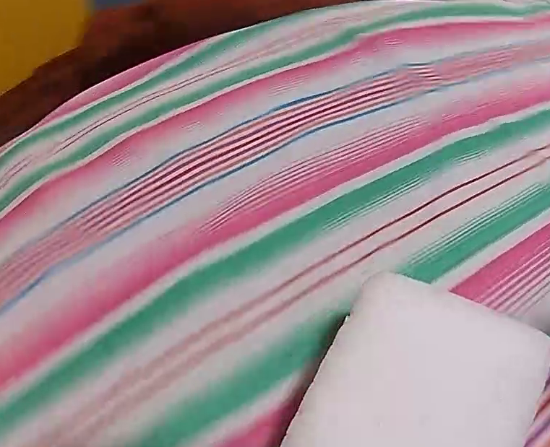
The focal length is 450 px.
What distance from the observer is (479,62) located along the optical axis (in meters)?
0.274

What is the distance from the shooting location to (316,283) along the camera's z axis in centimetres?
15.7

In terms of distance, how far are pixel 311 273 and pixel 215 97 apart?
14.6 cm

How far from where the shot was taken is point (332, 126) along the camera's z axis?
8.84 inches

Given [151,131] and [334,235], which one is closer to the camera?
[334,235]

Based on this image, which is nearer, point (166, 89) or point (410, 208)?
point (410, 208)

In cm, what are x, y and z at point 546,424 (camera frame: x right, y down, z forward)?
(8.3, 5.9, 10.7)

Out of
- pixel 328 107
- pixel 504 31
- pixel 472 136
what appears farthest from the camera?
pixel 504 31

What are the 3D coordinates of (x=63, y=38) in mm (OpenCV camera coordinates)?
(-375, -344, 673)

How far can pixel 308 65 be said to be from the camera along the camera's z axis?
275 millimetres

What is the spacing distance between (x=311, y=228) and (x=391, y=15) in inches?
9.16

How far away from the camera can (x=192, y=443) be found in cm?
12.2

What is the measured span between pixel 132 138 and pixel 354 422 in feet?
0.656

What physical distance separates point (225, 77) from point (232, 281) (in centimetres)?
16.2

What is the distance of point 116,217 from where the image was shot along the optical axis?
19.8 centimetres

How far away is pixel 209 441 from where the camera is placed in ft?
0.400

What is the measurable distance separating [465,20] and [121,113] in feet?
0.877

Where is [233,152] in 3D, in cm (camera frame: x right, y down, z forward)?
(-2.1, -3.6, 21.9)

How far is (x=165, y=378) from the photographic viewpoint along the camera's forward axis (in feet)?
0.456

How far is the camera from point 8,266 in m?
0.191

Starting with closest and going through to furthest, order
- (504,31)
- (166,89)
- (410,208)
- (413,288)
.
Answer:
(413,288) → (410,208) → (166,89) → (504,31)

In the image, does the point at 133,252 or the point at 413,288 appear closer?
the point at 413,288

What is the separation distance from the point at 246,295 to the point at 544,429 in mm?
110
